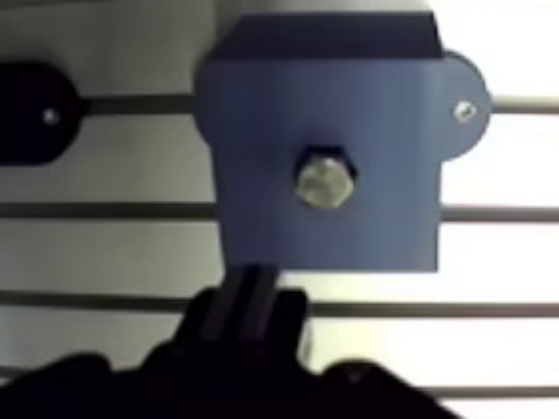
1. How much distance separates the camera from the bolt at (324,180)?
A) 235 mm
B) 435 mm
A
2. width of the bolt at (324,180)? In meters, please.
0.018 m
